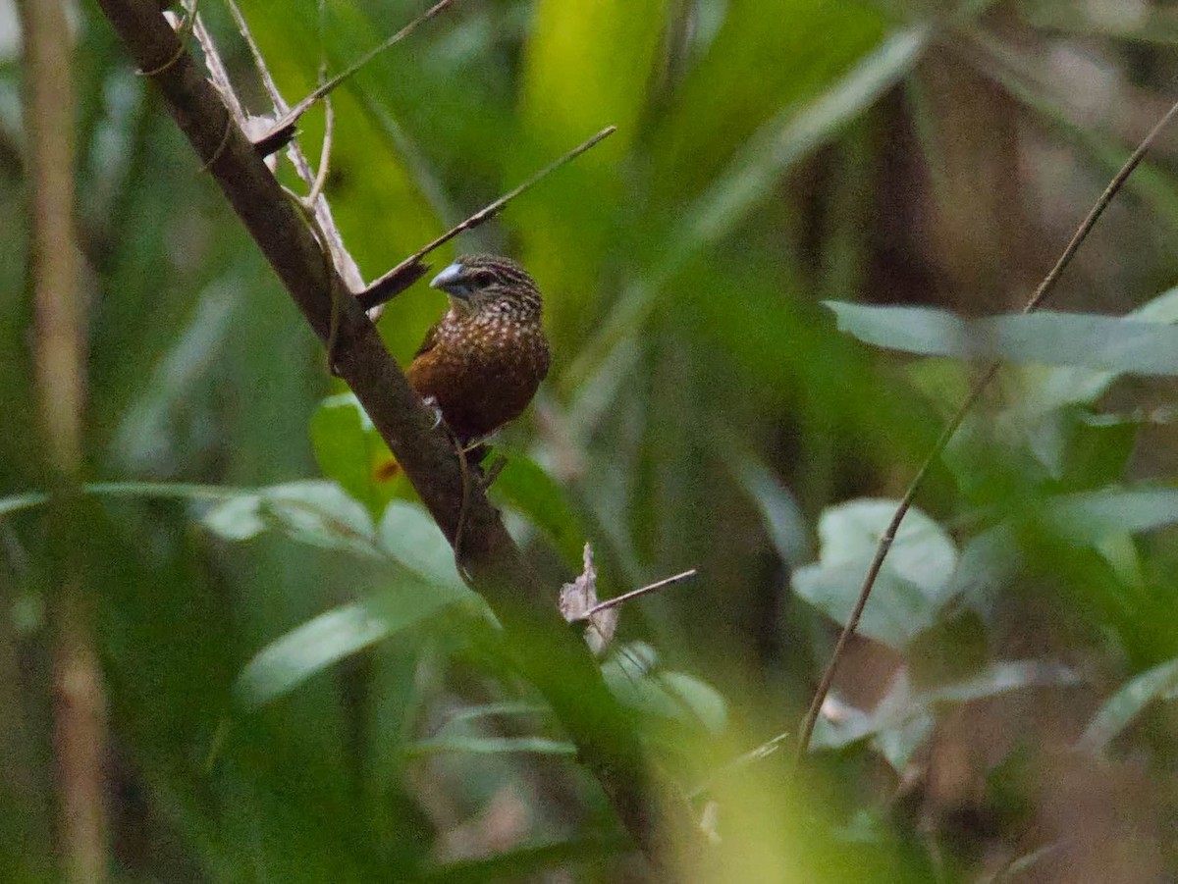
the bird at (x=483, y=346) distance from lens	84.5 centimeters
the bird at (x=483, y=346) real width	4.8 centimeters
